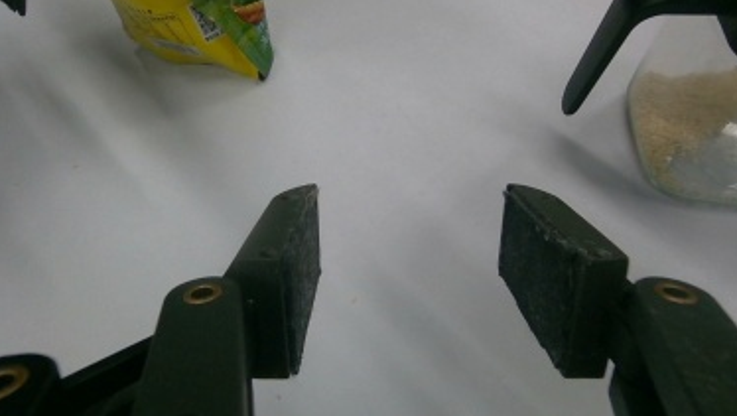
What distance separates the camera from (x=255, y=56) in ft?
0.73

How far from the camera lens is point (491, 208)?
17.9 cm

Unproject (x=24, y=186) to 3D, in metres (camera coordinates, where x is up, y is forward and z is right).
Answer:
(0.011, 0.215, -0.171)

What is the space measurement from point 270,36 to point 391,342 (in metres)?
0.19

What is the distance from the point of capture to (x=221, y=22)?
0.21m

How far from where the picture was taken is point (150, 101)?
23.6cm

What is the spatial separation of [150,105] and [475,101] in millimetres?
175

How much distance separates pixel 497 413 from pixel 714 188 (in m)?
0.13

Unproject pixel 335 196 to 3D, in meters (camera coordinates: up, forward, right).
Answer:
(0.005, 0.191, -0.014)

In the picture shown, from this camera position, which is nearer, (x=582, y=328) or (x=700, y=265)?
(x=582, y=328)

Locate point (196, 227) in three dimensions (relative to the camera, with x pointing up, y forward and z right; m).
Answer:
(-0.009, 0.192, -0.076)

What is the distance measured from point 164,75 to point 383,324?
191 mm

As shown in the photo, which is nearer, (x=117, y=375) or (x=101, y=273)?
(x=117, y=375)

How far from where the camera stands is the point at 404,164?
0.20 meters

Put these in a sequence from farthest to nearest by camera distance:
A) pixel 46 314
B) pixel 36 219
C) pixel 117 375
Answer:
pixel 36 219
pixel 46 314
pixel 117 375

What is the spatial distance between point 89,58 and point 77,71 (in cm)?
1.2

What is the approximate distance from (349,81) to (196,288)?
17.8 cm

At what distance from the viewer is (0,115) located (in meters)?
0.24

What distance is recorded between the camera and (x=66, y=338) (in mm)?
172

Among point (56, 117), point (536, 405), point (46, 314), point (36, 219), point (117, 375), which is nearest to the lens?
point (117, 375)

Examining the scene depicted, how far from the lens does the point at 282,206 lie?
0.307 feet

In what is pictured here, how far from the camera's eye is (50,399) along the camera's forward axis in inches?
2.17
